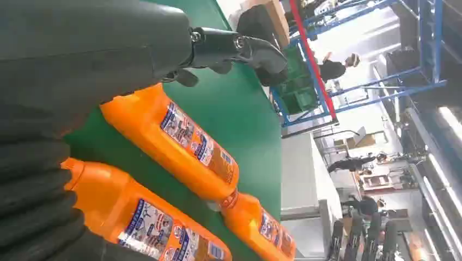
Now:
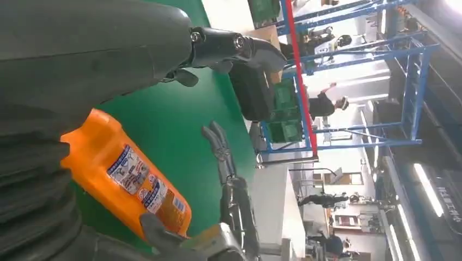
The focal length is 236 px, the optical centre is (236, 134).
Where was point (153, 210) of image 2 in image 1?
[205, 162]
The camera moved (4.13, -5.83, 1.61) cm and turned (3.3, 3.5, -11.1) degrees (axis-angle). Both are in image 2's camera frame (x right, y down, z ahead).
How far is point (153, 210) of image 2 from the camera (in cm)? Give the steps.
Same point in image 1: (205, 162)
Lens distortion: small
Corrected for the turn = (205, 162) rotated by (-3.3, -3.5, 11.1) degrees = (184, 168)
Disparity in y = 168 - 210 = -42 px
Pixels from centre = 168 - 134 = 34 px
Depth = (focal length * move down - pixels from centre * move ahead) / disparity = (236 * (-5.83) - 34 * 1.61) / (-42) = (-1375.88 - 54.74) / (-42) = -1430.62 / (-42) = 34.1 cm
